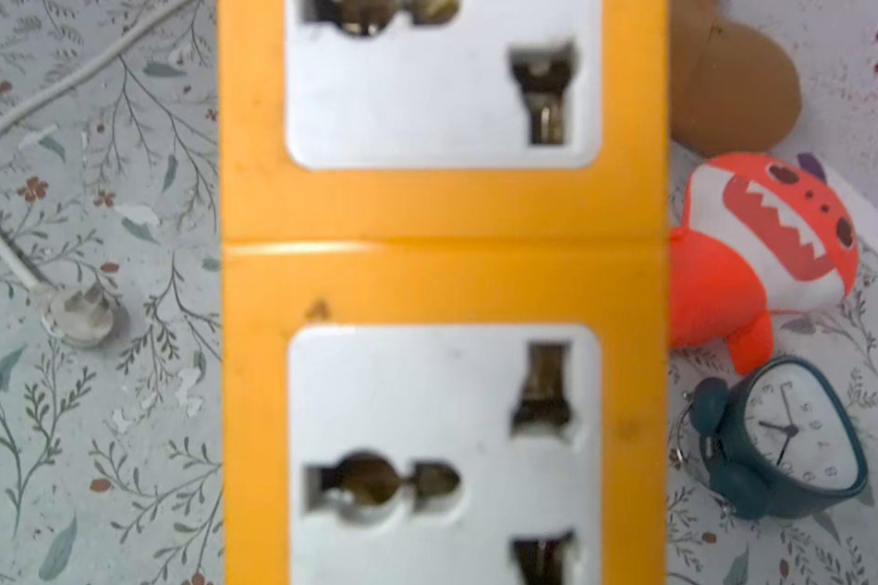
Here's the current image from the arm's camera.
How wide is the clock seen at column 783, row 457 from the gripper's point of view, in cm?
Something like 10 centimetres.

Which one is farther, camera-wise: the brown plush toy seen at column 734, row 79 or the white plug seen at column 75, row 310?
The brown plush toy is the farther one.

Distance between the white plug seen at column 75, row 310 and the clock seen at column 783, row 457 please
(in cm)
It comes to 44 centimetres.

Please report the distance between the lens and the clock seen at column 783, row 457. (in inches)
Its depth is about 15 inches.

